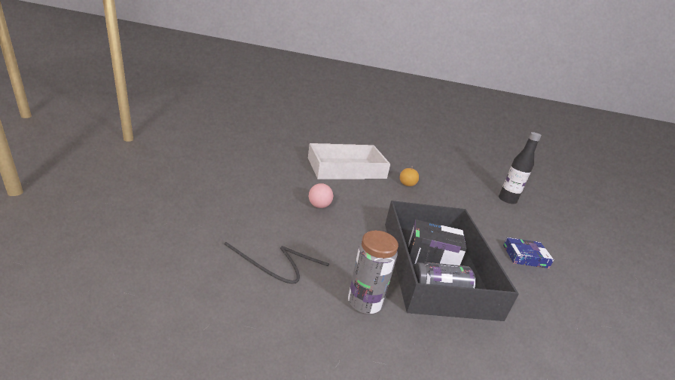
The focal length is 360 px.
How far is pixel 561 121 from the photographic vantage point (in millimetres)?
2294

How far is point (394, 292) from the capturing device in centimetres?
74.5

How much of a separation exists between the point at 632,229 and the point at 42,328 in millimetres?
1512

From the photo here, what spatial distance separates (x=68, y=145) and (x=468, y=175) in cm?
131.9

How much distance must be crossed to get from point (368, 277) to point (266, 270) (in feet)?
0.73

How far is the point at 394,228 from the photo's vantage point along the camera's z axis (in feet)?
2.83

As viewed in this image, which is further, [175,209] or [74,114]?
[74,114]

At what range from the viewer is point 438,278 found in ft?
2.37

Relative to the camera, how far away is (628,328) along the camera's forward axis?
2.468 ft

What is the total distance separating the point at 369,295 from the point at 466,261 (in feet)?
1.09

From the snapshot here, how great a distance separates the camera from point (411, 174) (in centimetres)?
114.5

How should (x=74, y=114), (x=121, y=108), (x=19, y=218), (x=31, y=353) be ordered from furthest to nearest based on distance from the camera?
(x=74, y=114)
(x=121, y=108)
(x=19, y=218)
(x=31, y=353)

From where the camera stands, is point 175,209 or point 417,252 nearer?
point 417,252

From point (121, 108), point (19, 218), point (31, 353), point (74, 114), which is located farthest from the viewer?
point (74, 114)

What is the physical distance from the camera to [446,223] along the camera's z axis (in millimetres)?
960

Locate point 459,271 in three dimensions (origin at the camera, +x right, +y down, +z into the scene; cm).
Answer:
(24.8, 16.6, 73.5)

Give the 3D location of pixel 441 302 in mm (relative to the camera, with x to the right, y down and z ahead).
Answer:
(197, 215, 688)

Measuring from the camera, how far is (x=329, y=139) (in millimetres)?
1439

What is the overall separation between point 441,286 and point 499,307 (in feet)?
0.44

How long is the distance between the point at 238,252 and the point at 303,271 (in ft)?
0.48

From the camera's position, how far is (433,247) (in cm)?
80.1

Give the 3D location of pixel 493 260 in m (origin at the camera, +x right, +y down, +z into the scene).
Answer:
(0.335, 0.152, 0.777)
